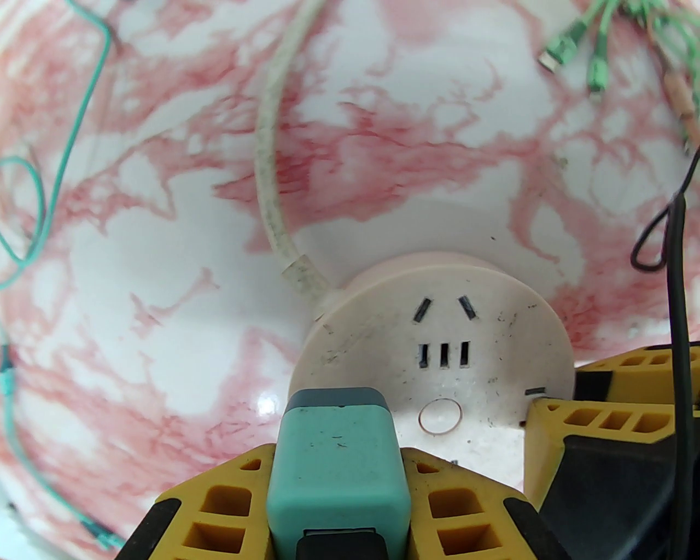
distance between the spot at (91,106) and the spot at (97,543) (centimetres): 34.1
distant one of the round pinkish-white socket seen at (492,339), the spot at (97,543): spot at (97,543)
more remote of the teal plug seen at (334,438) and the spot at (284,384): spot at (284,384)
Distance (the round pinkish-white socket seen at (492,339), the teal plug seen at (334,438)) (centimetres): 5.8
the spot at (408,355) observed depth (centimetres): 10.6
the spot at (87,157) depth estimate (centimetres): 13.3
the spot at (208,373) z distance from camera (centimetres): 14.7
